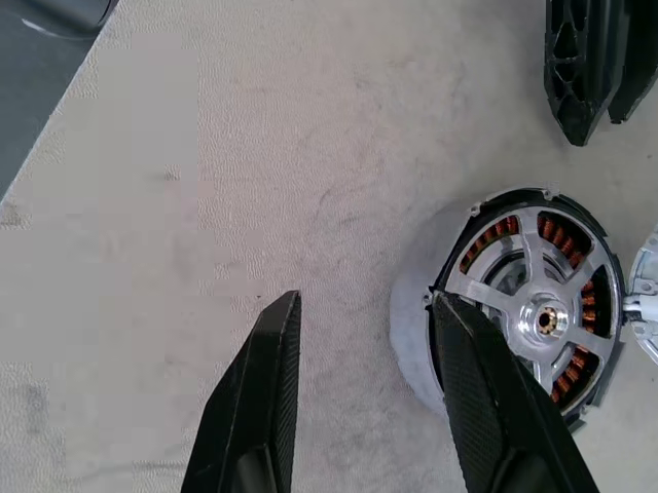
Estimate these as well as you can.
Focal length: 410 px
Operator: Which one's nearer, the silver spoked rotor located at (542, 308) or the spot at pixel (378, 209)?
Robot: the silver spoked rotor located at (542, 308)
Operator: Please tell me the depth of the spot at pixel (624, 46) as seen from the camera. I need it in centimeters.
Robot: 14.3cm
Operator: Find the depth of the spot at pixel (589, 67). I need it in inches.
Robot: 6.0in
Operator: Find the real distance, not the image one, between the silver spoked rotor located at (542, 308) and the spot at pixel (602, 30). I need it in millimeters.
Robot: 102mm
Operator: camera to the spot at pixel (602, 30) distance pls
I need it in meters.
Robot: 0.144m
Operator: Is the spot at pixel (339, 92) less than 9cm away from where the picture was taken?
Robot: no
